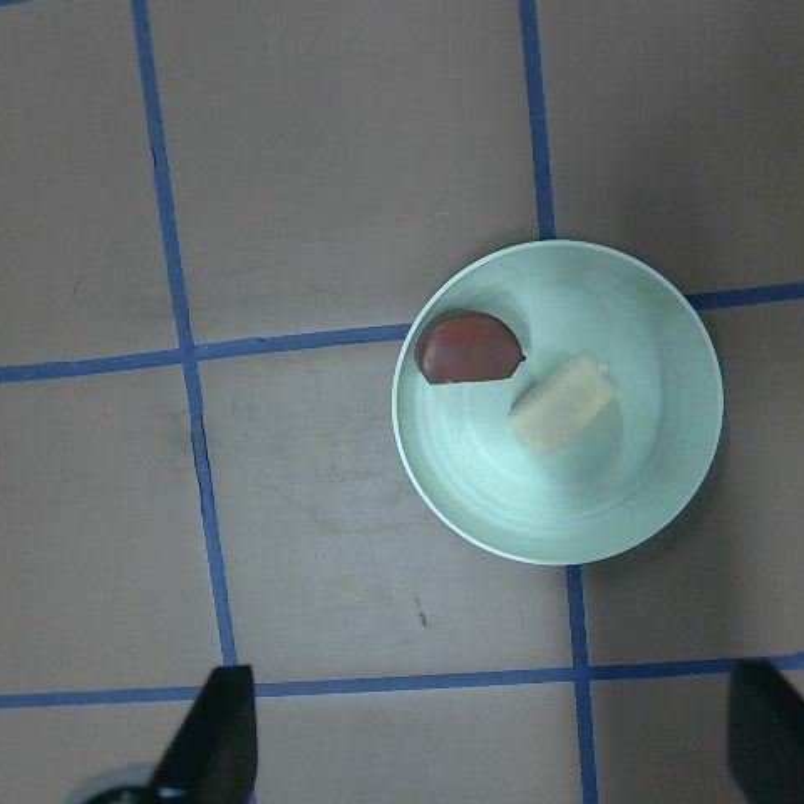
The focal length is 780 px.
**Question:** What offset, measured in the gripper's frame, separates the fingertips from the cream bun at pixel <563, 404>? No need to be exact.
**Answer:** Right 3 inches; up 1 inch; forward 13 inches.

